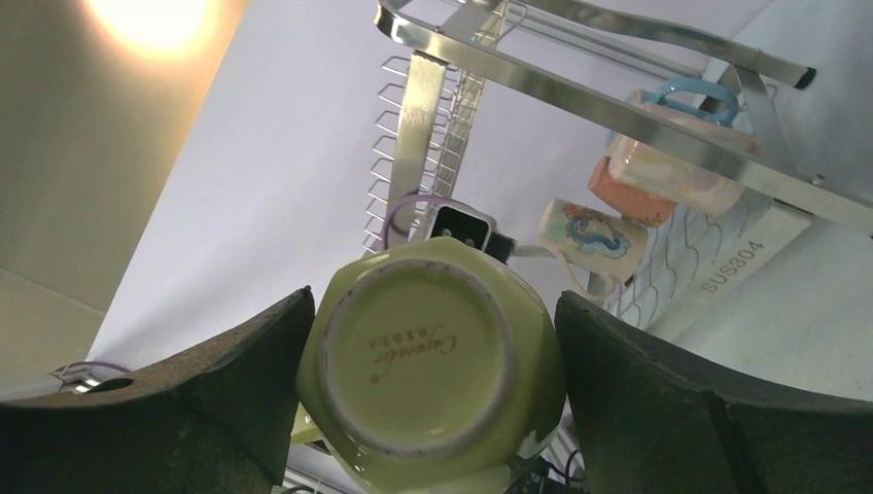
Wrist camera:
Which is closer to the gripper's fingertips, the dish rack at <743, 237> or the mug at <431, 390>?
=> It's the mug.
